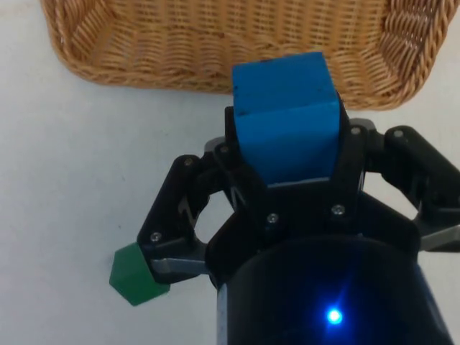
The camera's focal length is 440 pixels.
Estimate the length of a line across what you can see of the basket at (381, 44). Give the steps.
Actual span ≈ 28.6 cm
Edges: (58, 54), (435, 54)
Apparent span = 435 - 58 = 377 px
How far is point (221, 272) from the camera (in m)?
0.133
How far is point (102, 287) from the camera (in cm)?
56.4
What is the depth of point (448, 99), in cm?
43.7
